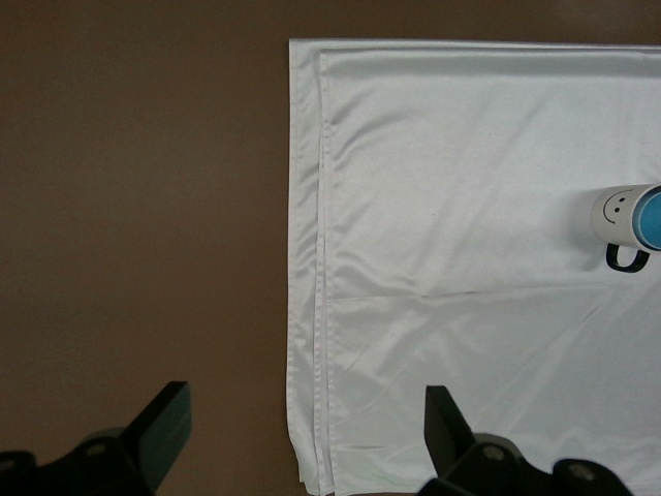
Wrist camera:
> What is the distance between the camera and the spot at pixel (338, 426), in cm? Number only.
63.5
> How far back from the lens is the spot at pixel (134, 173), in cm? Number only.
57.9
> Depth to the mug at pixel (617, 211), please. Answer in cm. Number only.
53.7
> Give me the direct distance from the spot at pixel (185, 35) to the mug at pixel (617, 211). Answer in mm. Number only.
641
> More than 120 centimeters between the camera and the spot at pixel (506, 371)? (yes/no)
no
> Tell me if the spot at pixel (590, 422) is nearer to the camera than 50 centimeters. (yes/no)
no
